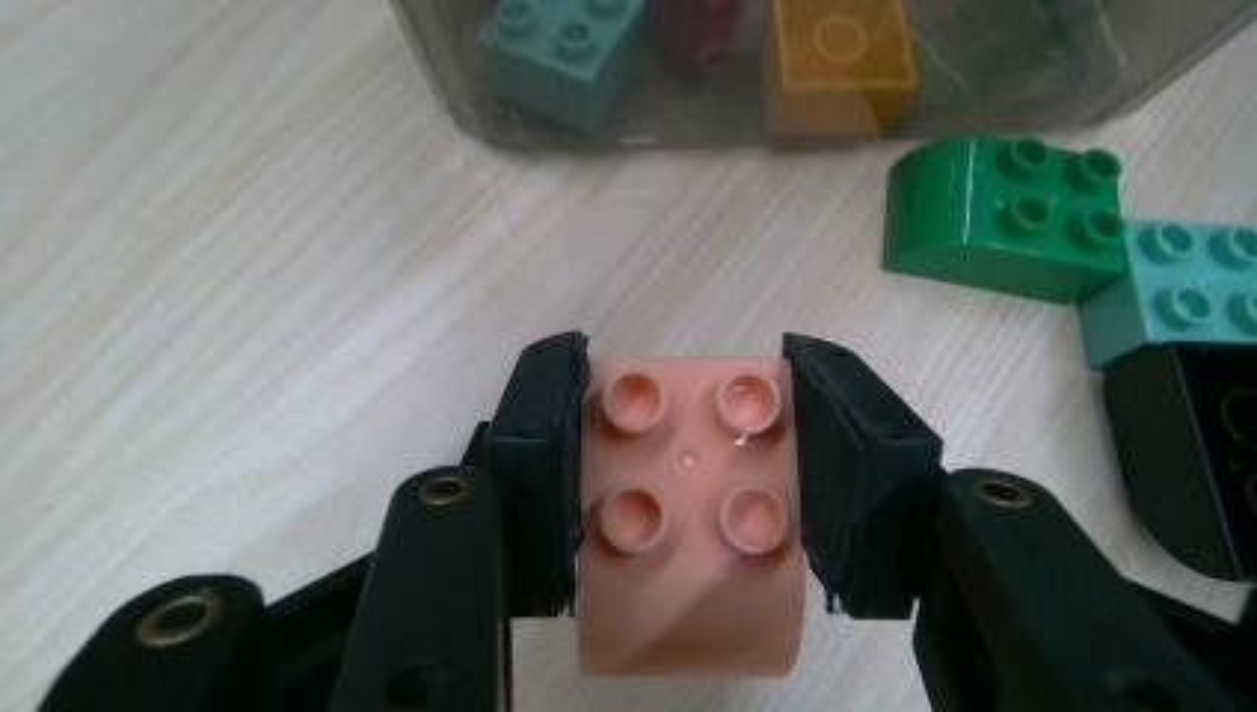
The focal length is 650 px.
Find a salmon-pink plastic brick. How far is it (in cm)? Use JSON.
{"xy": [689, 514], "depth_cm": 9.2}
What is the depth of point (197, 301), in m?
0.16
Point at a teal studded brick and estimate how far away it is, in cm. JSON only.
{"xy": [1184, 292], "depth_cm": 14.1}
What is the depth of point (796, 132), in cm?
16.7
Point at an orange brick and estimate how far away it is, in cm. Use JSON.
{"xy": [840, 57], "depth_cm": 14.1}
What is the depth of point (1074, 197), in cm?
15.2
